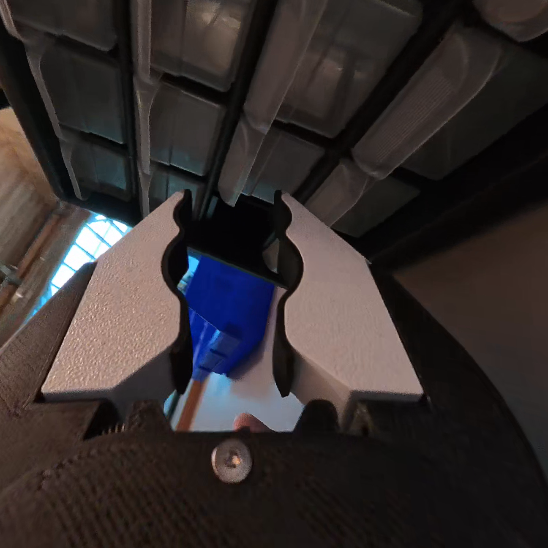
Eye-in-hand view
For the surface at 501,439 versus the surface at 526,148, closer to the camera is the surface at 501,439.
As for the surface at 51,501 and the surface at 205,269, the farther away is the surface at 205,269.
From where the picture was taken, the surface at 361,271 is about 9.5 centimeters away.
